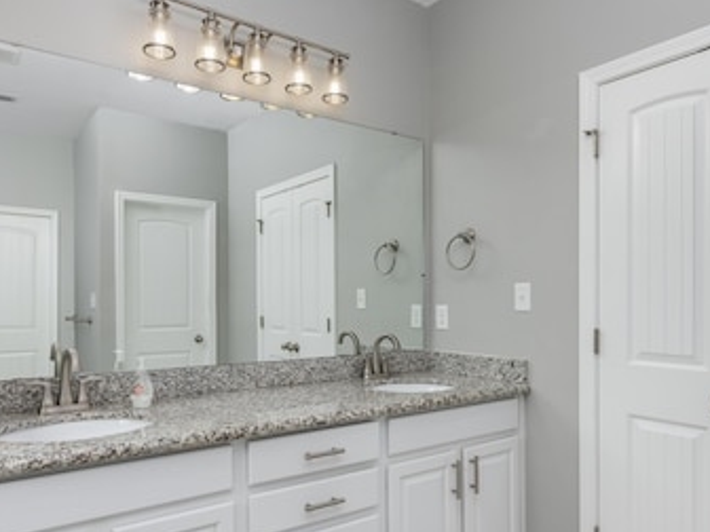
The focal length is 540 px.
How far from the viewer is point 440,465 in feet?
6.58

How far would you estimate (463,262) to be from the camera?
2671mm

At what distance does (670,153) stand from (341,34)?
1479 mm

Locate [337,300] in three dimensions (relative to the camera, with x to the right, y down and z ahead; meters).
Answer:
(-0.09, 0.18, 2.55)

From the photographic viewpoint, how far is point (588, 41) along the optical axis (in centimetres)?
226

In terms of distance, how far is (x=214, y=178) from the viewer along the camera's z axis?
2237 millimetres

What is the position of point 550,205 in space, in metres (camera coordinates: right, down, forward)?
(0.80, -0.24, 2.32)

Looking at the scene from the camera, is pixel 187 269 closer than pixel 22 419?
No

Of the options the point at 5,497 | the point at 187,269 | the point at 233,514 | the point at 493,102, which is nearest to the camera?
the point at 5,497

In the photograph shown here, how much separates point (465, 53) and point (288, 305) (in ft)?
4.92

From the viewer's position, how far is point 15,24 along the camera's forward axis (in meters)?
1.78

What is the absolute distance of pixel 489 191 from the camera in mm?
2575

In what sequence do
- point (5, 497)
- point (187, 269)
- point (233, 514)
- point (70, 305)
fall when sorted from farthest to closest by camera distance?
point (187, 269), point (70, 305), point (233, 514), point (5, 497)

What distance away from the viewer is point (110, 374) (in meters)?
1.89

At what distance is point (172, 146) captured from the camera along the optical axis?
214 centimetres

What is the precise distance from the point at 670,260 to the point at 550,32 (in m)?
1.09

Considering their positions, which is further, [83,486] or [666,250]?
[666,250]

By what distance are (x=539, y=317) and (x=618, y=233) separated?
1.52ft

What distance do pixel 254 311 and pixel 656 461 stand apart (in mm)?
1624

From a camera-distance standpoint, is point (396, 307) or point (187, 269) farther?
point (396, 307)

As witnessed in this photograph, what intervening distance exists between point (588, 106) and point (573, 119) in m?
0.07

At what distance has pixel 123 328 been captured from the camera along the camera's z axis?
76.4 inches

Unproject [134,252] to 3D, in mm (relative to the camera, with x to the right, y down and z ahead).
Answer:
(-834, -43, 2008)
